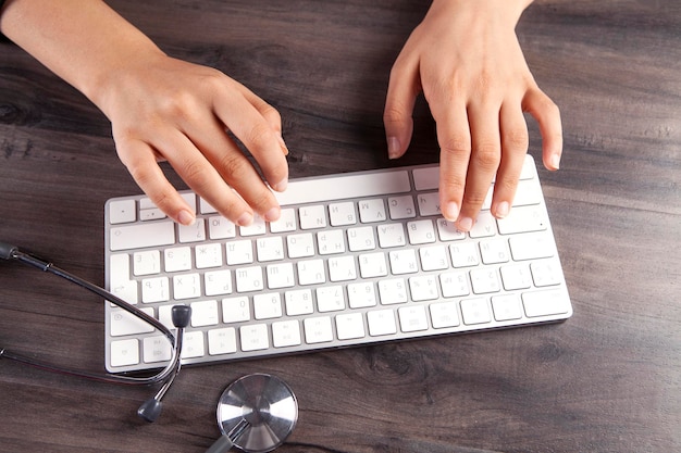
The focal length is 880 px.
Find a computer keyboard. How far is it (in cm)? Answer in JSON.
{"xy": [330, 269], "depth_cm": 54.8}
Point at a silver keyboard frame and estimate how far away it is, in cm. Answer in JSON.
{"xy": [307, 348], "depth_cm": 53.6}
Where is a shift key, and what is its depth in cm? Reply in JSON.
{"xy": [141, 236], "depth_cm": 55.5}
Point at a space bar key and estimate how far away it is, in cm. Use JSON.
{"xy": [345, 187], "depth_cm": 56.8}
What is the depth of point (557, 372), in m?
0.542
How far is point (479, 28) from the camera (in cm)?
60.3
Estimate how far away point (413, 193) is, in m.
0.571
